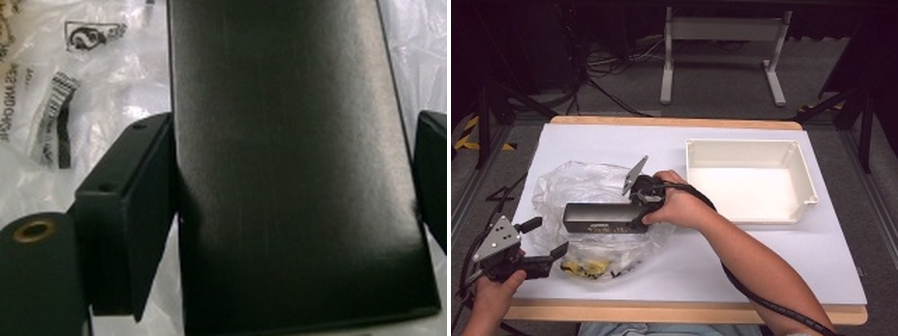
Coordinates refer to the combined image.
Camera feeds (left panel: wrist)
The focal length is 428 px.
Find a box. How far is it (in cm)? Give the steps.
Position in the image: (284, 101)
Opposite edges: (172, 110), (396, 99)
Span in pixels = sqrt((396 - 172)^2 + (110 - 99)^2) = 224 px
True span: about 4.2 cm
Distance from the camera = focal length * true span / span in pixels = 428 * 4.2 / 224 = 8.0 cm
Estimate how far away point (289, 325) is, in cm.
7.0
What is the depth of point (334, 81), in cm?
8.1
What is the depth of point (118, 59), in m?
0.154
